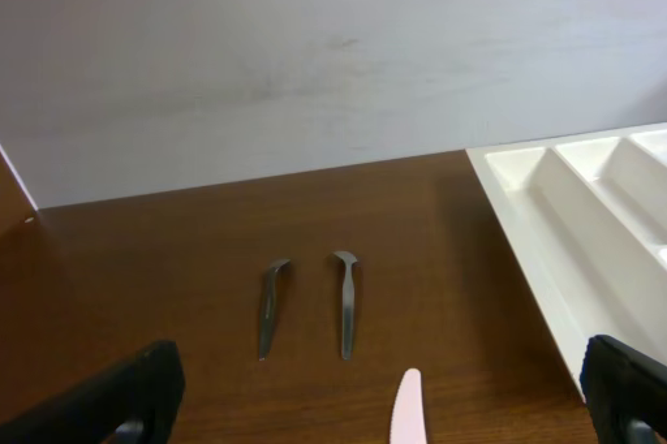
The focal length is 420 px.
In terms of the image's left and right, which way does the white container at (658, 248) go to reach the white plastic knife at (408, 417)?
Left

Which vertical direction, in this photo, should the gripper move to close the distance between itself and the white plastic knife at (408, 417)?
Down

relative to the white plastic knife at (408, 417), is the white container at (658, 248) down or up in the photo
Up

